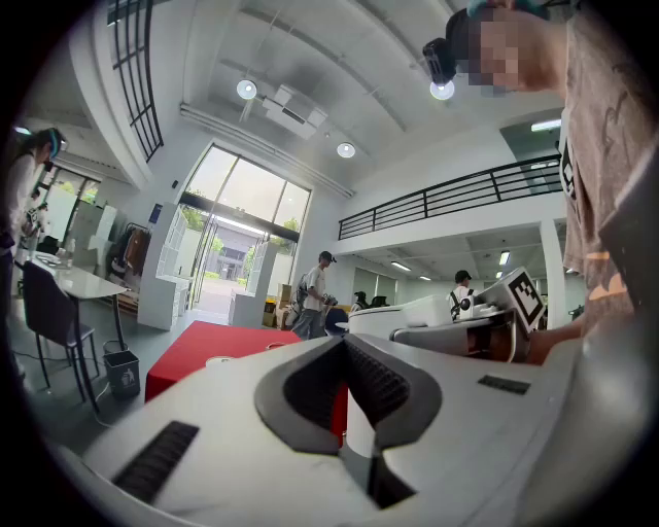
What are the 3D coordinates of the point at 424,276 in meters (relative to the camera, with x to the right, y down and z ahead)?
(3.342, 0.640, 5.434)

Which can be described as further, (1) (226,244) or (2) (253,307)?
(1) (226,244)

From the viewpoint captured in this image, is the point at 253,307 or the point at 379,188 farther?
the point at 379,188

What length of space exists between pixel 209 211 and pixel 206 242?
72.0cm

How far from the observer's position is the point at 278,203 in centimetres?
399.5

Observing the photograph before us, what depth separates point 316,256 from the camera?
171.25 inches

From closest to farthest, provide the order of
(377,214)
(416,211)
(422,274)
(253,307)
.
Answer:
(253,307), (416,211), (377,214), (422,274)

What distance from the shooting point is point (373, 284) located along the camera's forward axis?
6.055m

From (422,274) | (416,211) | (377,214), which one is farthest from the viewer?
(422,274)

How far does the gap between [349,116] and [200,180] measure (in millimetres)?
4022

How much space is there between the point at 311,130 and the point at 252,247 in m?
3.308

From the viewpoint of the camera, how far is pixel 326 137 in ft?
11.987

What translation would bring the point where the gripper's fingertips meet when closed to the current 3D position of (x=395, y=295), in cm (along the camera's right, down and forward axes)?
(262.6, 157.1, 647.2)

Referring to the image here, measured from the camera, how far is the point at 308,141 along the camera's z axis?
12.409 feet

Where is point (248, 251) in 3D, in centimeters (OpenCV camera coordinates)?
(-226.1, -20.5, 367.1)

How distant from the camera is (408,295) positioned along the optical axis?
20.402ft

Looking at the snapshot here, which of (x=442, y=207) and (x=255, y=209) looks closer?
(x=442, y=207)

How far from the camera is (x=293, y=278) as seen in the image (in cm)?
386.5

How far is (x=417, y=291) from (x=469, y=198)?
4579 mm

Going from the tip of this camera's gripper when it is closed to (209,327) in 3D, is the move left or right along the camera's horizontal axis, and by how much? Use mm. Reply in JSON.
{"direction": "left", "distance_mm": 700}

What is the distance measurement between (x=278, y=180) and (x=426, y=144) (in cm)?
418.2

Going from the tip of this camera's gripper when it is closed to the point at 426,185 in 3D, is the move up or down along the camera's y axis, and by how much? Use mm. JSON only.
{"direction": "up", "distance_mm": 1682}

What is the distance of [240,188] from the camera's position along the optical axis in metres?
3.402

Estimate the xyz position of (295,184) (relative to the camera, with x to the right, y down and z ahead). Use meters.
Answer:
(-1.257, -2.260, 4.327)

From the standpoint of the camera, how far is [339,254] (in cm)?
455.3

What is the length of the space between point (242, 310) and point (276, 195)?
3158 mm

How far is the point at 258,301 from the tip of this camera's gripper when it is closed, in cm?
285.8
